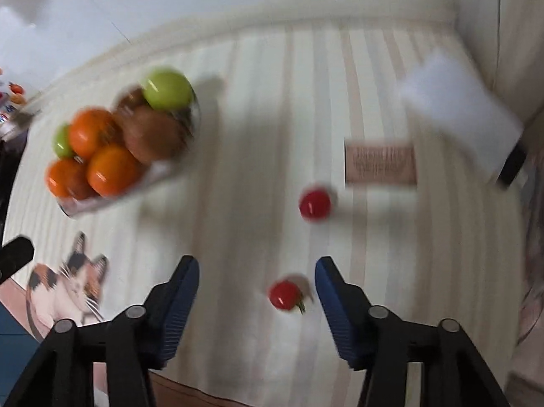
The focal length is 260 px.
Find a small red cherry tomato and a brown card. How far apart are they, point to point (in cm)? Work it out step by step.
Small red cherry tomato: pixel (286, 295), depth ≈ 20.5 cm
Brown card: pixel (370, 165), depth ≈ 23.6 cm
Gap in the image plane ≈ 14.3 cm
Depth gap = 23.6 - 20.5 = 3.1 cm
Total distance = √(gap in the image plane² + depth gap²) = √(14.3² + 3.1²) = 14.6 cm
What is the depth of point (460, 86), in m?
0.207
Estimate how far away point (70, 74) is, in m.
0.434
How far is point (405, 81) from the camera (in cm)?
24.0
